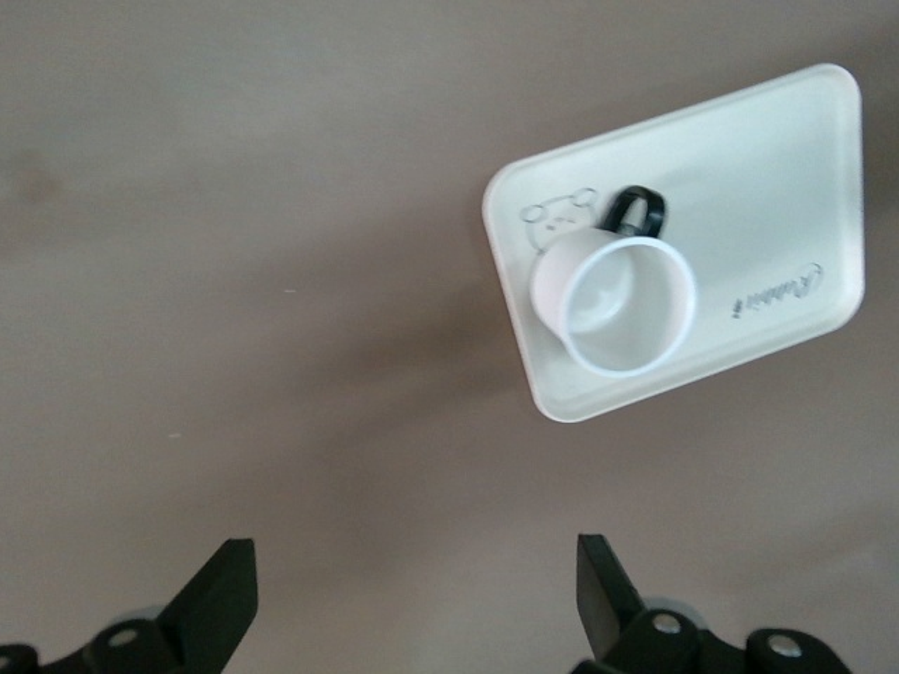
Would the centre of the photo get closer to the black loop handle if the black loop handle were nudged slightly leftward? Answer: Yes.
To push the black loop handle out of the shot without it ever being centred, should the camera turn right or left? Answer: Left.
